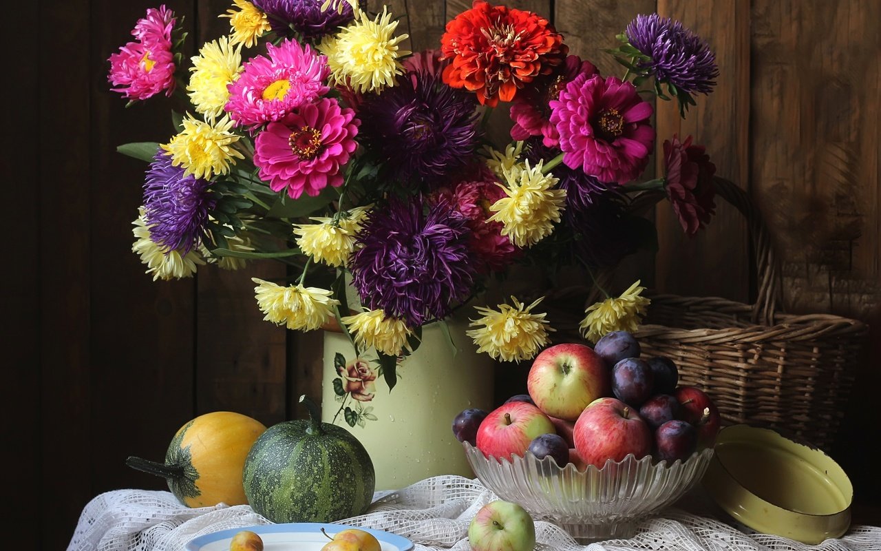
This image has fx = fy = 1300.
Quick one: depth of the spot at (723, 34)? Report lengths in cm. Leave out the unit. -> 159
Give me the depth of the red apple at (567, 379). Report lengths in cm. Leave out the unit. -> 115
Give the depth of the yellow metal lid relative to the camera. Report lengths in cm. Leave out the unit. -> 123
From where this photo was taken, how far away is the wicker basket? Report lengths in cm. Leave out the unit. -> 129
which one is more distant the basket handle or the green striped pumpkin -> basket handle
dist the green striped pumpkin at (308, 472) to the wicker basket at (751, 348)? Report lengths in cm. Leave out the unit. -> 46
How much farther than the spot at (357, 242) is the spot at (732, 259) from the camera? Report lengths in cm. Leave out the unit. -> 40
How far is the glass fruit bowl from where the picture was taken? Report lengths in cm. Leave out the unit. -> 110
